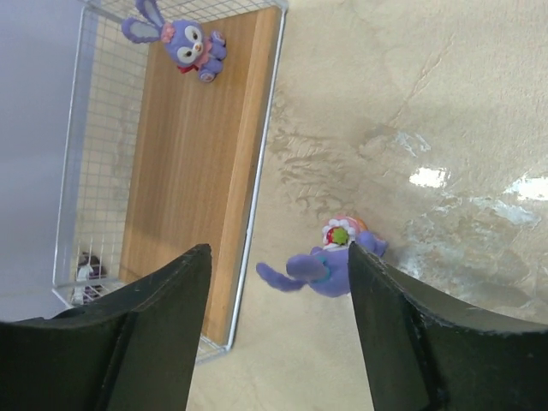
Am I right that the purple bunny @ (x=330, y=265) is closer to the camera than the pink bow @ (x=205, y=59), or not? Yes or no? Yes.
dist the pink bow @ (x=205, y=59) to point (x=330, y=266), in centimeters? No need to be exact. It comes to 21 cm.
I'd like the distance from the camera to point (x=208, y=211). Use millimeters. That's 309 mm.
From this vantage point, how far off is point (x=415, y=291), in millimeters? About 90 mm.
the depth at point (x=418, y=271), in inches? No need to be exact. I'd say 8 in.
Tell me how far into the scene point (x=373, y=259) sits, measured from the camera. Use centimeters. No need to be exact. Looks like 12 cm.
